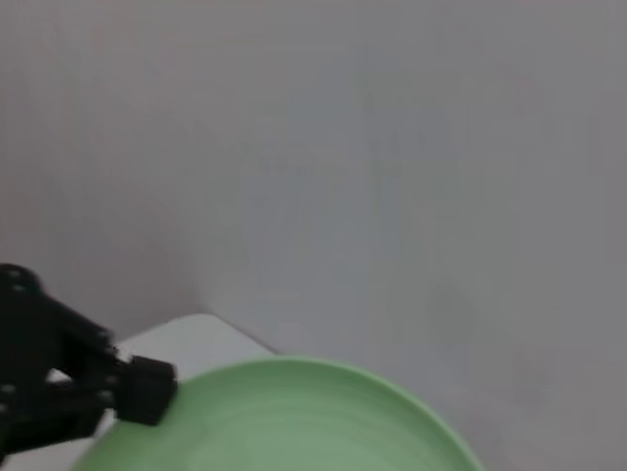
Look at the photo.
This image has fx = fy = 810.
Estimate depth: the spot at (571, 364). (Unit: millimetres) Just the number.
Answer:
489
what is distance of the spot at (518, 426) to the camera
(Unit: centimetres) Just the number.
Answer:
54.5
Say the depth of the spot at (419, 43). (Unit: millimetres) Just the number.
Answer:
495
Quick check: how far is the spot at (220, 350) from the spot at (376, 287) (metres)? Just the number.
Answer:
0.240
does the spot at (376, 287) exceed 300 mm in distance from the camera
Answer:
yes
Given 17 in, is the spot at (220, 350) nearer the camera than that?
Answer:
no
